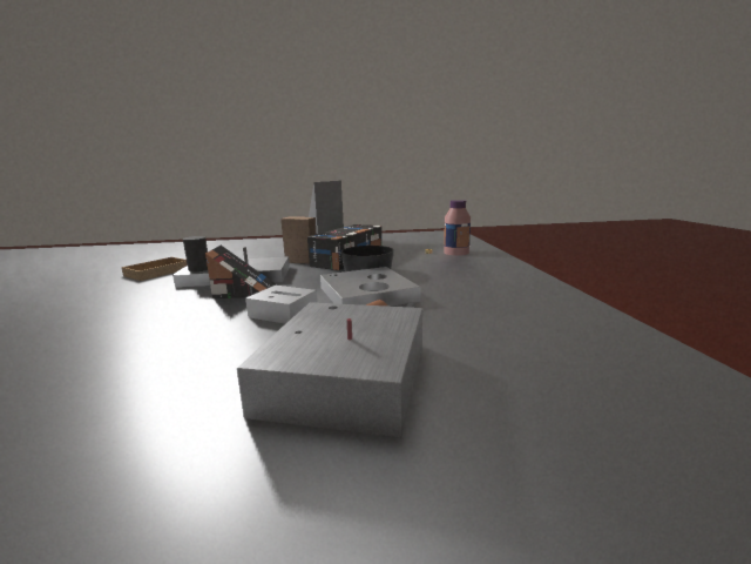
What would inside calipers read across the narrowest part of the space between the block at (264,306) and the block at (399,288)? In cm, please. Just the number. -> 2.3
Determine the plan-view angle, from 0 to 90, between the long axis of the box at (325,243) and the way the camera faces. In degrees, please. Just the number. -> 30
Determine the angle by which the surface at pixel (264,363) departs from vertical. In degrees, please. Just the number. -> 90
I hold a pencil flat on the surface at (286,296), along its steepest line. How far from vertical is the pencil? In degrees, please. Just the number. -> 89
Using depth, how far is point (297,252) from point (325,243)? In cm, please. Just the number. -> 8.1
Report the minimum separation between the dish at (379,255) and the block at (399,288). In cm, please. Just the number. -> 0.6
